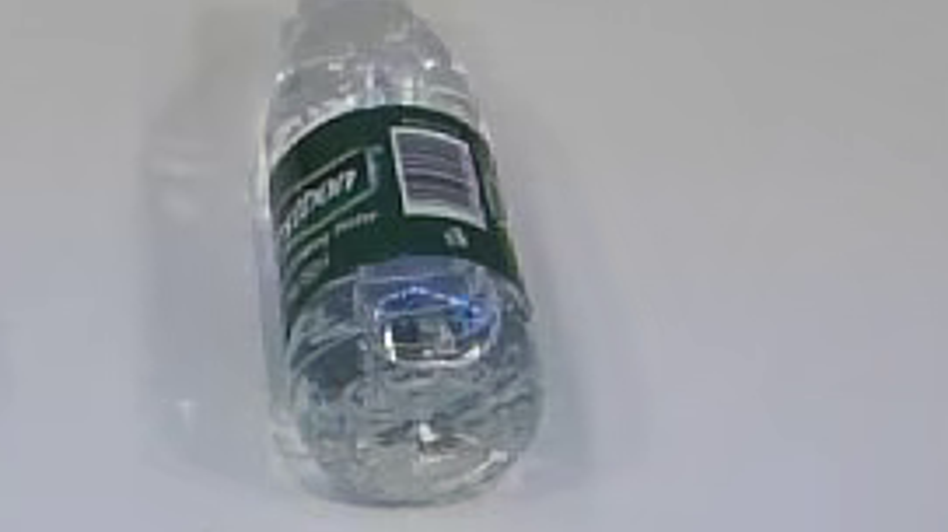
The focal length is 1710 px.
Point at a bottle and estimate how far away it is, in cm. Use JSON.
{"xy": [393, 243], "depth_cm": 39.2}
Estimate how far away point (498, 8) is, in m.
0.55
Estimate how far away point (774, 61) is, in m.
0.54
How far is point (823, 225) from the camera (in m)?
0.49
